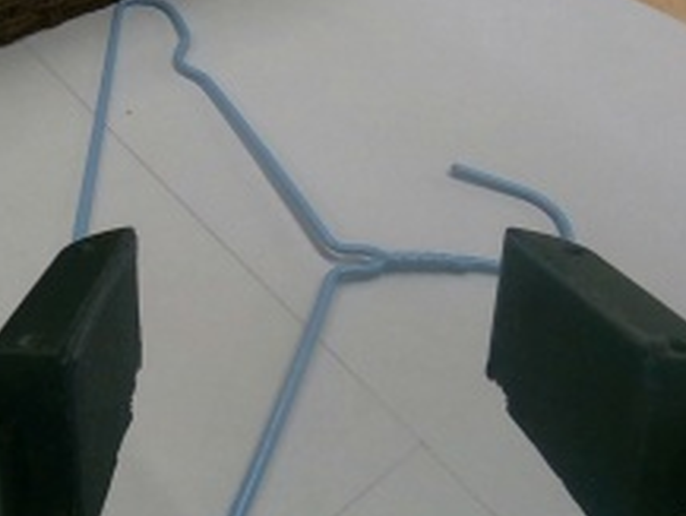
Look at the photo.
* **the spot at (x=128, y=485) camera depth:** 0.205 m
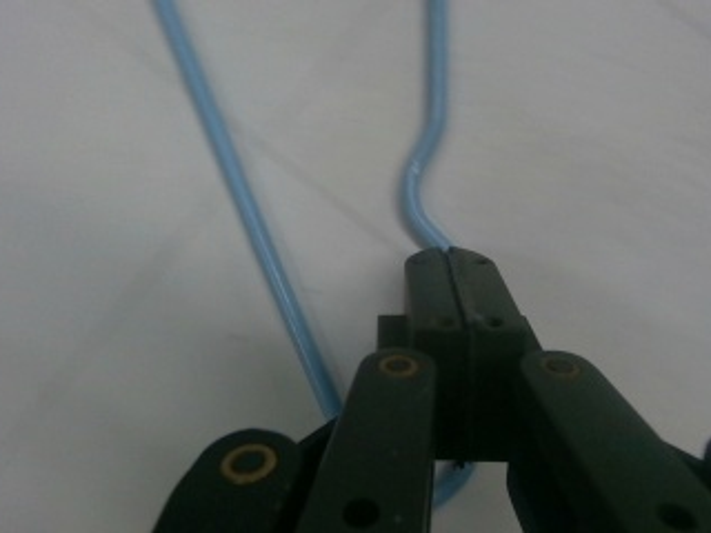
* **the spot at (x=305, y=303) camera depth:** 0.113 m
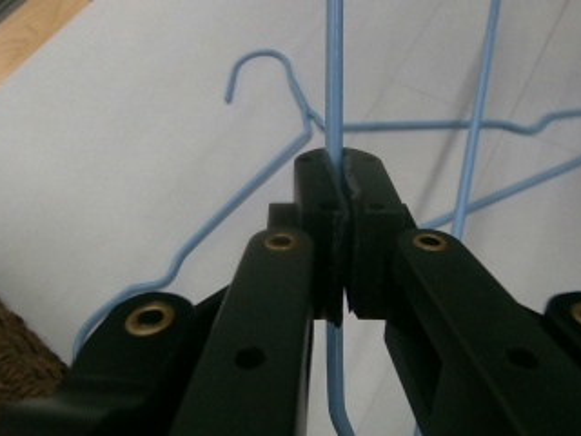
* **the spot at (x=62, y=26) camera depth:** 0.408 m
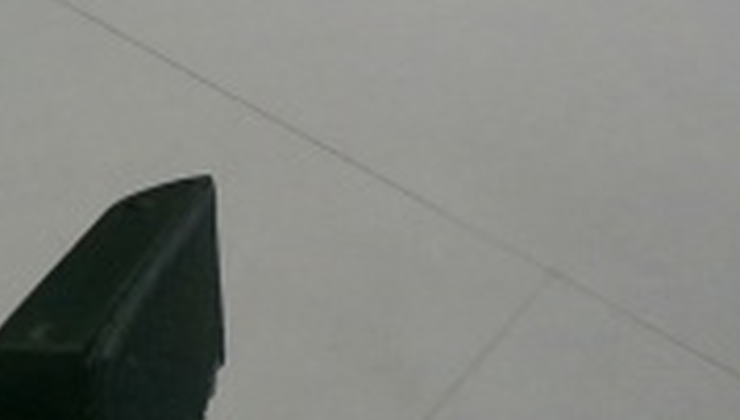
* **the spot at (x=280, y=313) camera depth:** 0.198 m
